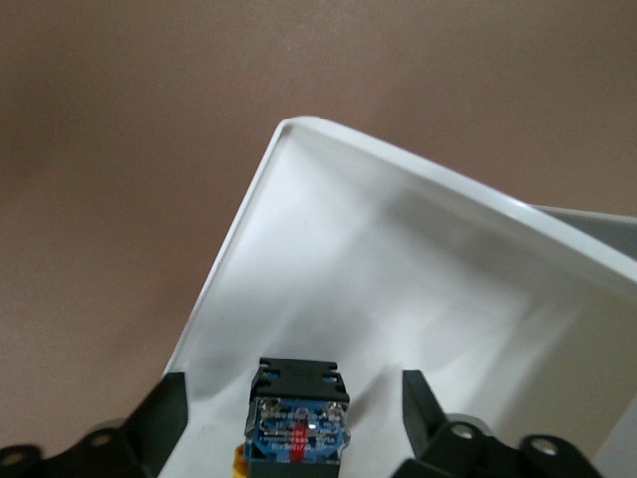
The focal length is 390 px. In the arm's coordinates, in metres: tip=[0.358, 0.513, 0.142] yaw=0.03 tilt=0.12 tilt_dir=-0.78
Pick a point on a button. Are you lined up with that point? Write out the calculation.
Button: at (298, 414)
Where the gripper would land: (295, 380)
Error right in the image ≈ 0.000 m
Error up in the image ≈ 0.000 m
Image right, in the arm's axes = (cos(yaw), sin(yaw)) = (cos(0.03), sin(0.03)) = (1.000, 0.030)
Image up, in the arm's axes = (-sin(yaw), cos(yaw)) = (-0.030, 1.000)
Move = error right × image right + error up × image up = 0.000 × (1.000, 0.030) + 0.000 × (-0.030, 1.000) = (0.000, 0.000) m
Goal = tip + move = (0.358, 0.513) + (0.000, 0.000) = (0.358, 0.513) m
Length of the move = √(0.000² + 0.000²) = 0.000 m
Lined up (within 0.02 m)? 0.000 < 0.02, so yes
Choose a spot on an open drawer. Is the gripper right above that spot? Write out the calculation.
Open drawer: at (398, 289)
Where the gripper would land: (295, 380)
Error right in the image ≈ 0.044 m
Error up in the image ≈ 0.038 m
Image right, in the arm's axes = (cos(yaw), sin(yaw)) = (cos(0.03), sin(0.03)) = (1.000, 0.030)
Image up, in the arm's axes = (-sin(yaw), cos(yaw)) = (-0.030, 1.000)
Move = error right × image right + error up × image up = 0.044 × (1.000, 0.030) + 0.038 × (-0.030, 1.000) = (0.043, 0.039) m
Goal = tip + move = (0.358, 0.513) + (0.043, 0.039) = (0.401, 0.552) m
Length of the move = √(0.043² + 0.039²) = 0.058 m
Lined up (within 0.02 m)? 0.058 ≥ 0.02, so no
